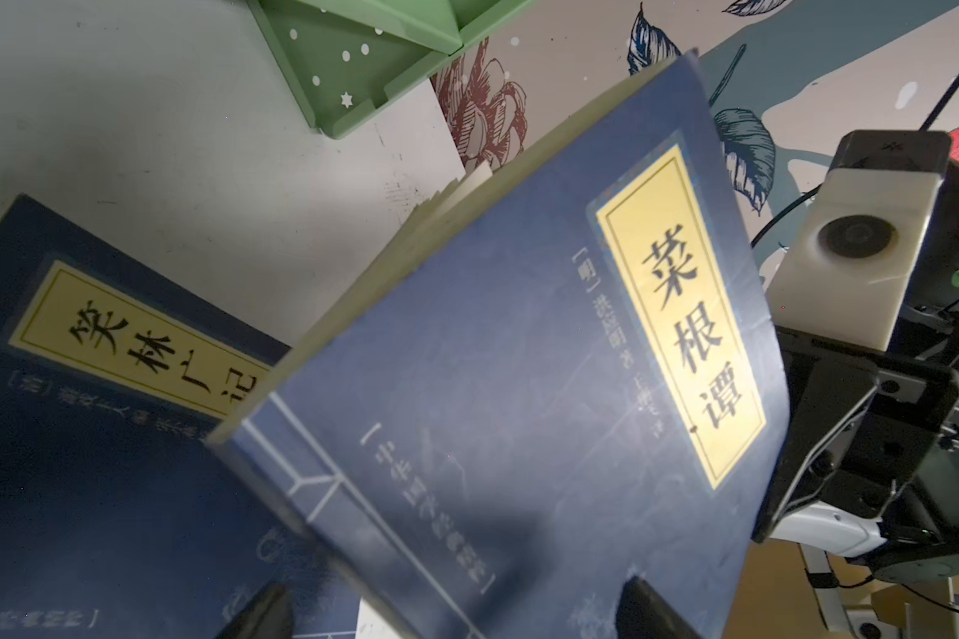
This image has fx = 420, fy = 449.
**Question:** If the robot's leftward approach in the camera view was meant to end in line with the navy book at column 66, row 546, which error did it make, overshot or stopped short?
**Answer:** stopped short

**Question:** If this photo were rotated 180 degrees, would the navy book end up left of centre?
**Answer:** no

